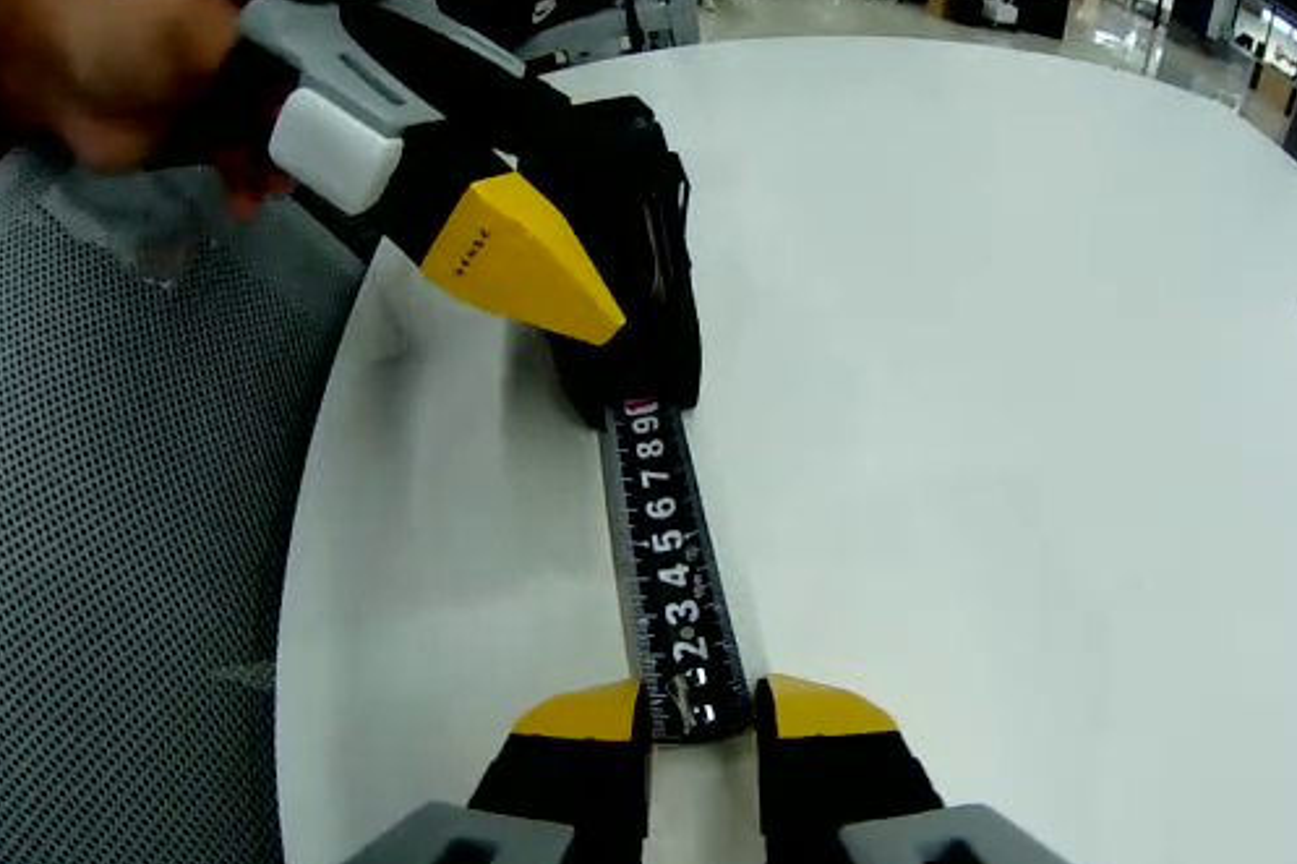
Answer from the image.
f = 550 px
Query: the tape measure at <679, 625> how wide
Use inches. Leave out the unit.
Result: 1.0
Query: What distance separates the tape measure at <679, 625> from the camera (inches)? Leave out the unit.
Result: 4.9
